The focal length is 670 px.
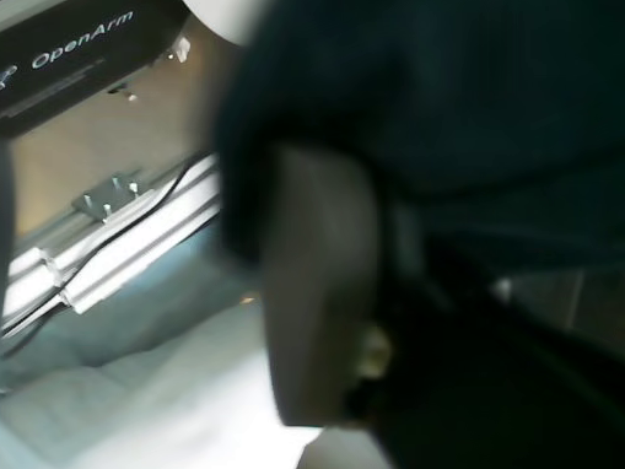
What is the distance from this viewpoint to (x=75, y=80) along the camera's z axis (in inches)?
47.17

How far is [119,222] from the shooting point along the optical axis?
53.1 centimetres

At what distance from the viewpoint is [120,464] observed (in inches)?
19.72

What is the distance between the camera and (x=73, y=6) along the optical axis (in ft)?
3.203

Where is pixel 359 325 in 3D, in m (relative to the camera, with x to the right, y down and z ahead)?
(0.005, 0.012, 0.089)

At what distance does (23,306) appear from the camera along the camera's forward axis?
1.641ft

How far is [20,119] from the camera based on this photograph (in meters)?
1.155

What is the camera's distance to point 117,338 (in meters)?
0.603

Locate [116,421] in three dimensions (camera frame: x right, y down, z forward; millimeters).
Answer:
(-156, 150, 515)

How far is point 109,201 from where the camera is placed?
1.758 feet

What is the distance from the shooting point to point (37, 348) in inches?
22.08
